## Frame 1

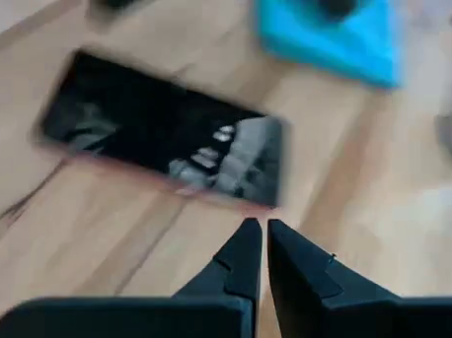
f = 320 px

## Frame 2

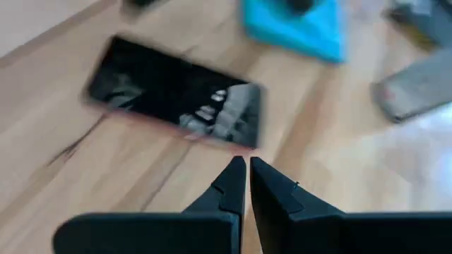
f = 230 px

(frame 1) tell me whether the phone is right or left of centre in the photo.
Left
